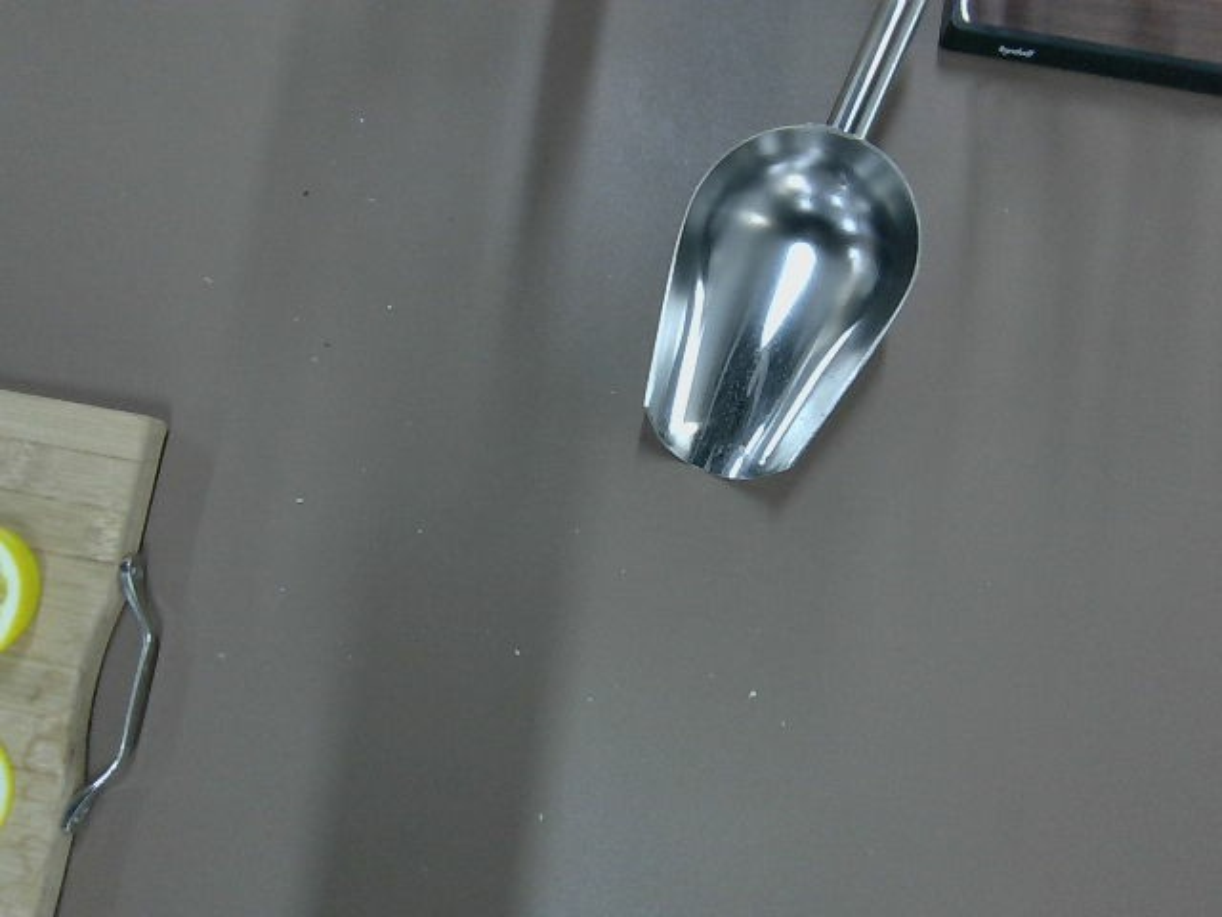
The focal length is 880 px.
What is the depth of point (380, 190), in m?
0.408
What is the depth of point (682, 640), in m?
0.384
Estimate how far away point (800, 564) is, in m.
0.387
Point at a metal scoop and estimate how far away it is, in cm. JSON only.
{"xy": [799, 237], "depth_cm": 38.1}
